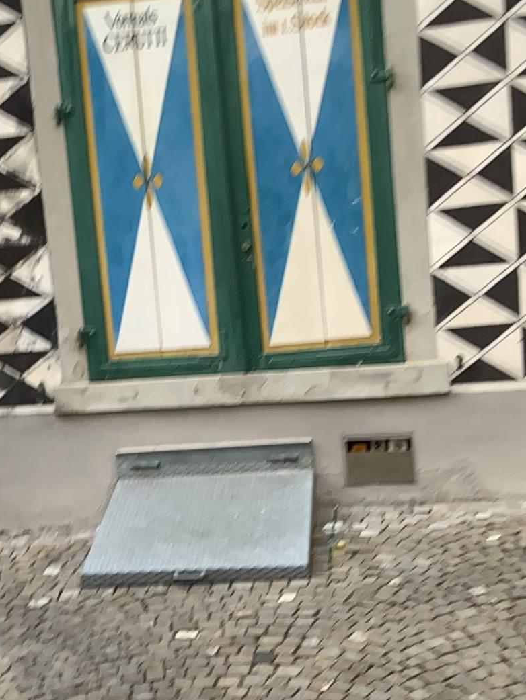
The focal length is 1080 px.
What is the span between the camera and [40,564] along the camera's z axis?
16.1 feet

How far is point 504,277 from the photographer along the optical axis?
501 cm

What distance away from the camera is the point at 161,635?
3939 millimetres

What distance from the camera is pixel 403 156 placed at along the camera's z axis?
5.03 metres

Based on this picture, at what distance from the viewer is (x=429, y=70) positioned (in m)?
5.07

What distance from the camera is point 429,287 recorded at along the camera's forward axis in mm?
5067

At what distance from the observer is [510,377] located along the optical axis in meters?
5.03

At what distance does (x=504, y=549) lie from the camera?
173 inches

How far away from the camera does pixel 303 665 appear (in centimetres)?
357
